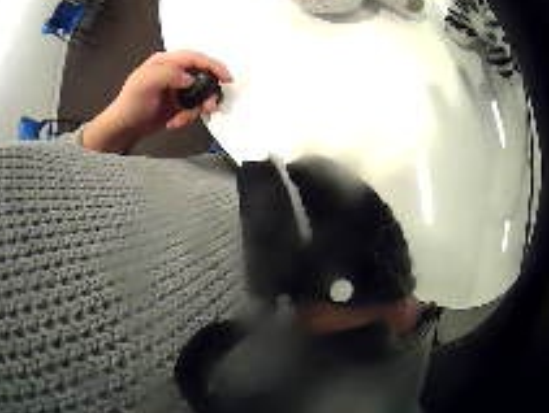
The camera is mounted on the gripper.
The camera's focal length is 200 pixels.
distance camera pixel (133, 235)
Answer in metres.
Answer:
About 0.105m
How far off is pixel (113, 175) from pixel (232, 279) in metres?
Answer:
About 0.118m
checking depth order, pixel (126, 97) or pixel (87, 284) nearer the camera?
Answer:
Pixel (87, 284)
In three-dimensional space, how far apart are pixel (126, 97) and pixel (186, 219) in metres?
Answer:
About 0.149m
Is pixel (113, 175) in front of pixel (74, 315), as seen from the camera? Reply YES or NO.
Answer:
NO
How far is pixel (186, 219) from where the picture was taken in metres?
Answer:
About 0.142m
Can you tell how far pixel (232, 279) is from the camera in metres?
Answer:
About 0.133m
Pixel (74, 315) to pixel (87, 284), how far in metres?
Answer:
About 0.017m
